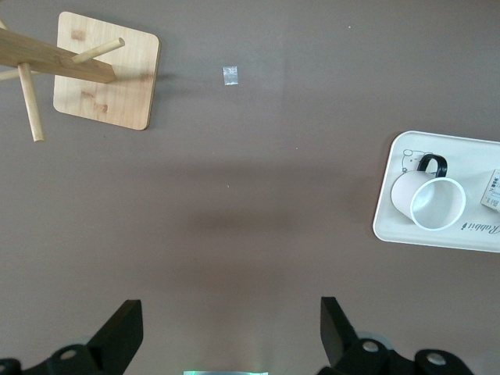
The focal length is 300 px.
the cup at (431, 199) breadth = 11.4 cm
the cup at (431, 199) camera range = 59.1 cm
distance between the cup at (431, 199) and the wooden block at (122, 101) = 60.8 cm
